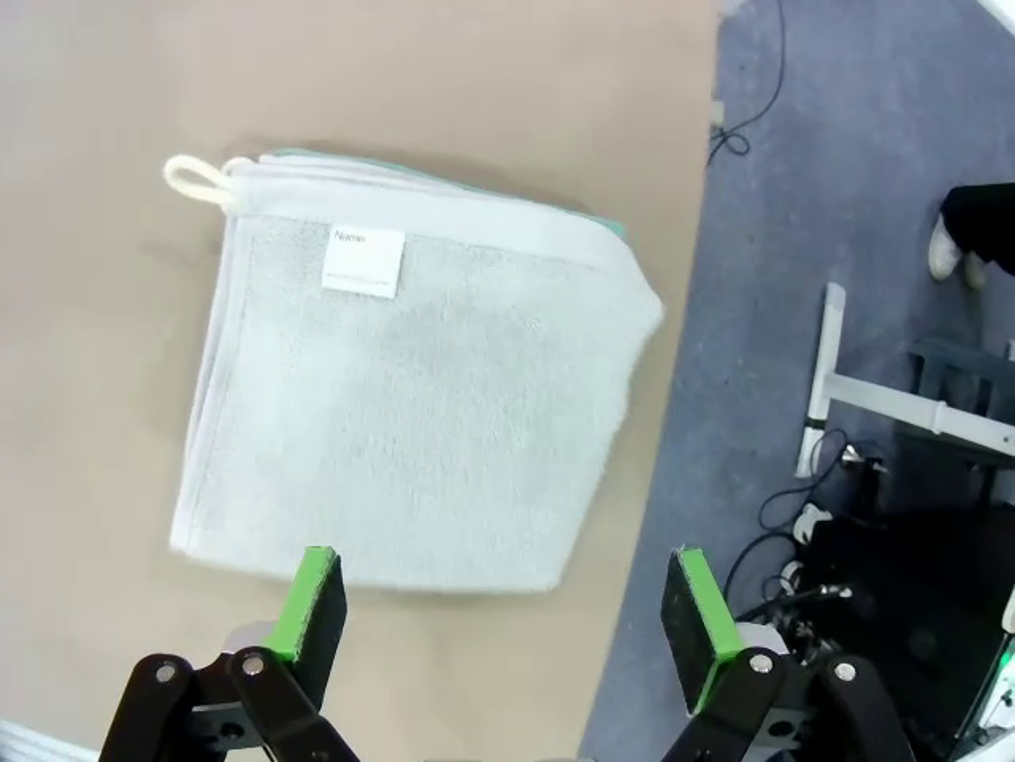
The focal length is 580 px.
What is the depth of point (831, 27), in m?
1.18
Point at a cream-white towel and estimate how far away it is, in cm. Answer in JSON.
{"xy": [414, 365], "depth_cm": 24.6}
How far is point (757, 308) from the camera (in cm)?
127.7
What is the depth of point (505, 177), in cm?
26.5
